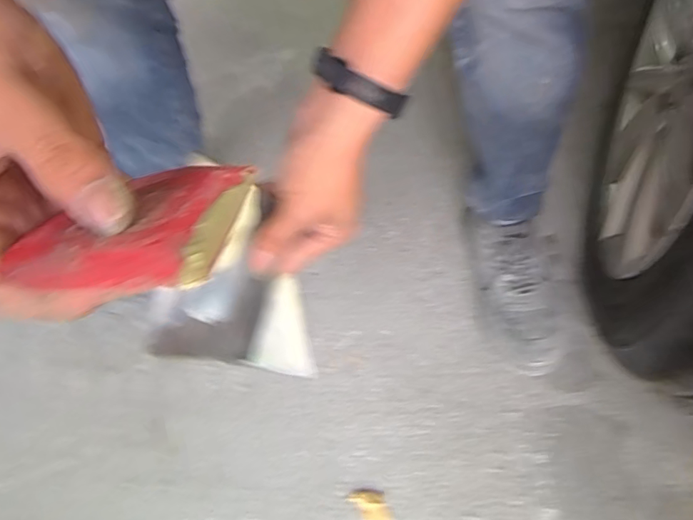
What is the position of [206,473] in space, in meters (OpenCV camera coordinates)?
(-0.156, 0.246, 0.594)

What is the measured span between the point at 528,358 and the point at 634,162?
261mm

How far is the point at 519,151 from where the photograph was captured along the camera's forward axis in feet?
1.57

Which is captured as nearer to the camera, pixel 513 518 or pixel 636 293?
pixel 636 293

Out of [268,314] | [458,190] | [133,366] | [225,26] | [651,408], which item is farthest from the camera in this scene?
[225,26]

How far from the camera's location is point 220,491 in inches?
22.79

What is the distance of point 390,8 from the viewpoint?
28.5 cm

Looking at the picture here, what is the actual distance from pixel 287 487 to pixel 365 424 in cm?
11.0

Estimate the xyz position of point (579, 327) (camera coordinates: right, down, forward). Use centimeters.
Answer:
(30.6, 8.7, 59.7)

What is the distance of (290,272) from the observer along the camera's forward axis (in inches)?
14.96

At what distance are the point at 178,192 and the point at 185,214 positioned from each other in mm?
20

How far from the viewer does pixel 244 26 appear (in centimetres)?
104.0

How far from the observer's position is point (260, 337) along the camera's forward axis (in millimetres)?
388

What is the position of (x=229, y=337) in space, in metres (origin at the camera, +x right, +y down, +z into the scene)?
(-0.084, 0.057, 0.379)

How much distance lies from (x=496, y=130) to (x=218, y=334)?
32.2 cm

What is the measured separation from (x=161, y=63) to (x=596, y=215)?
1.834ft

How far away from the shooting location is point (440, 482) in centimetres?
55.3

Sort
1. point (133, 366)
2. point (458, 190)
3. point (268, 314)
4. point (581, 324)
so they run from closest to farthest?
1. point (268, 314)
2. point (581, 324)
3. point (133, 366)
4. point (458, 190)

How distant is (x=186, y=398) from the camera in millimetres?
644

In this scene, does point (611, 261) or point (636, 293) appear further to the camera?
point (611, 261)

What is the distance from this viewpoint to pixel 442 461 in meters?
0.56

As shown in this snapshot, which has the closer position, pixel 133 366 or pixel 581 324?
pixel 581 324

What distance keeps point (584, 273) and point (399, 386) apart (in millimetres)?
289
